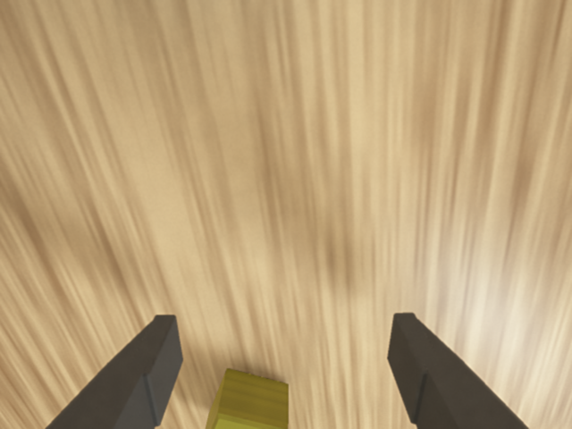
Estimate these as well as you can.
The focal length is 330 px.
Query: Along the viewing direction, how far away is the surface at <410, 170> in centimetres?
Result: Depth: 9.6 cm.
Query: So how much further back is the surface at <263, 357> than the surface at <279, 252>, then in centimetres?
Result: 2.0 cm more distance.
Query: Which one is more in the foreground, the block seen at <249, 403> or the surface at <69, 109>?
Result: That's the surface at <69, 109>.
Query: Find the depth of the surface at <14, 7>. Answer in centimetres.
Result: I'd estimate 8.0 cm.
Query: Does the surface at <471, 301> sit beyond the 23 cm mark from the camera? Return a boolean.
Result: False
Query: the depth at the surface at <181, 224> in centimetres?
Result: Roughly 10.4 cm from the viewpoint.
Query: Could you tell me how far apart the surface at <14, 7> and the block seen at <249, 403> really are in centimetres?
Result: Just about 13.6 cm.
